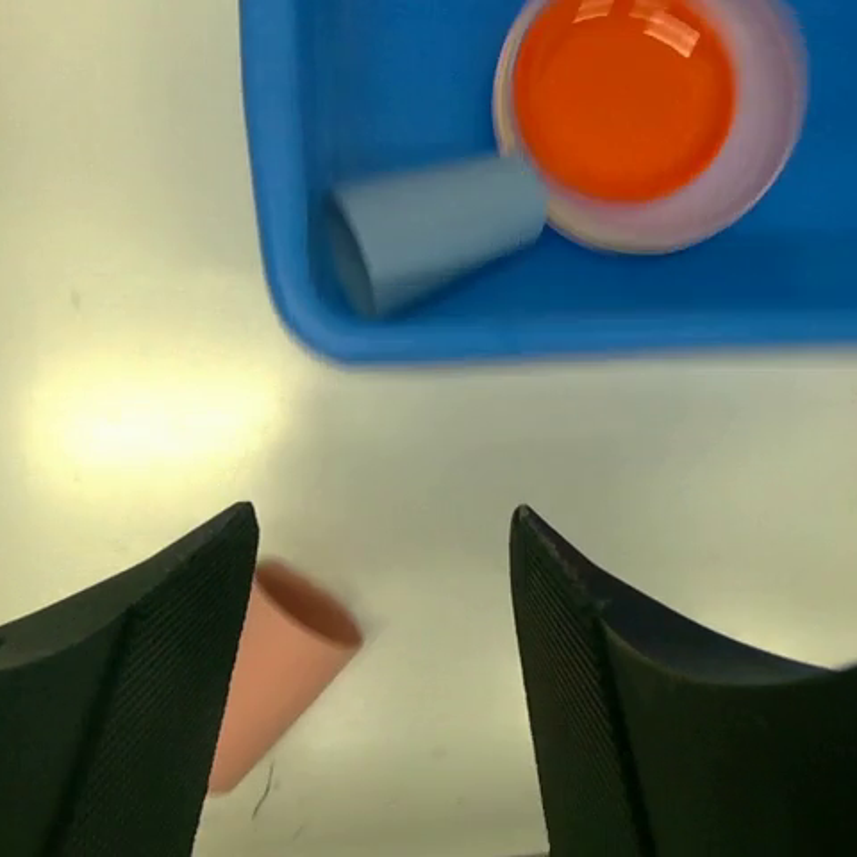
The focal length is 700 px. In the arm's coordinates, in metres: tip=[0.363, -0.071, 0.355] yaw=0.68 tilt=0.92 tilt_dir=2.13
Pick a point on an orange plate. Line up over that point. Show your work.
Orange plate: at (624, 81)
Where the gripper would land: (325, 473)
Gap right in the image ~ 0.199 m
Gap up in the image ~ 0.269 m
Image right, in the arm's axes = (cos(yaw), sin(yaw)) = (cos(0.68), sin(0.68)) = (0.778, 0.629)
Image up, in the arm's axes = (-sin(yaw), cos(yaw)) = (-0.629, 0.778)
Move = gap right * image right + gap up * image up = 0.199 * (0.778, 0.629) + 0.269 * (-0.629, 0.778) = (-0.014, 0.334) m
Goal = tip + move = (0.363, -0.071) + (-0.014, 0.334) = (0.349, 0.263) m
Distance to move = sqrt((-0.014)**2 + 0.334**2) = 0.334 m
Lined up to begin with (within 0.02 m)? 0.334 >= 0.02, so no
